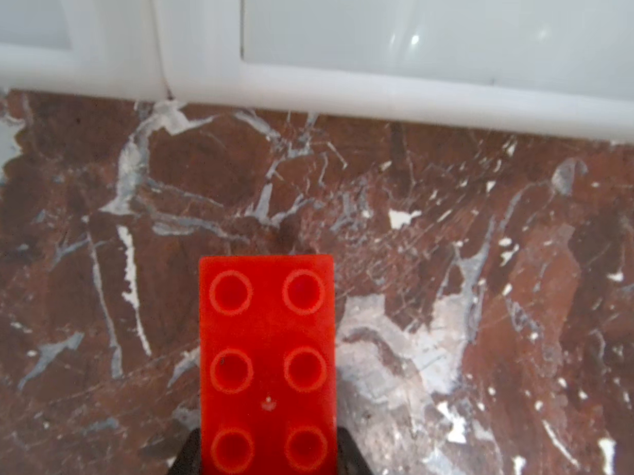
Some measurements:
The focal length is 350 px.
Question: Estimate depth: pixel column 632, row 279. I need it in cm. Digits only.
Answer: 11.8

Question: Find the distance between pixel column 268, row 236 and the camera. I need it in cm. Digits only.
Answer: 9.9

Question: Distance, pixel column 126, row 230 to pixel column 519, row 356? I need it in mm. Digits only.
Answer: 119

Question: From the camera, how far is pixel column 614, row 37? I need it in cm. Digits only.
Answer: 7.3

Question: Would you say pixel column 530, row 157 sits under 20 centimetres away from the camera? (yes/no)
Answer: Yes.

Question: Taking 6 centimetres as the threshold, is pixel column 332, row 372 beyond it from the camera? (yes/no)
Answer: Yes.

